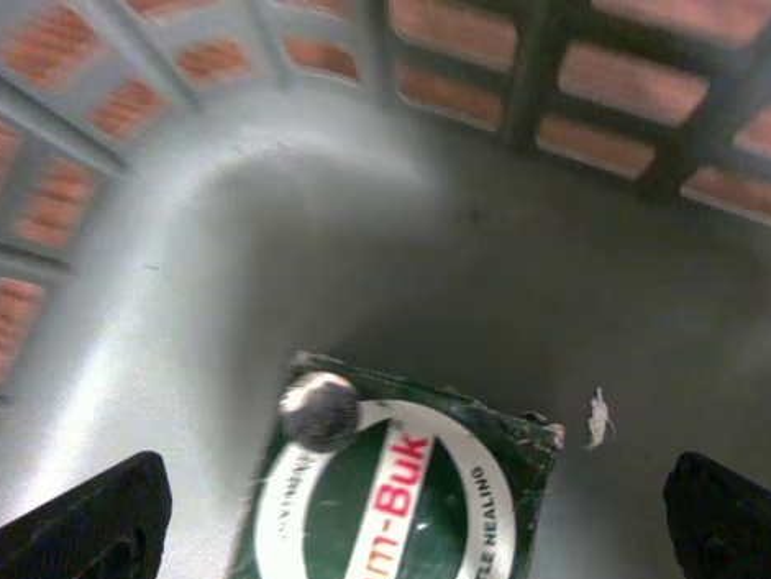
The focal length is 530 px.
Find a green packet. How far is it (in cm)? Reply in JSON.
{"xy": [402, 514], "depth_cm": 11.6}
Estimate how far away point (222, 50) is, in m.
0.127
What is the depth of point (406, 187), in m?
0.148
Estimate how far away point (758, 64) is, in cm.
8.6
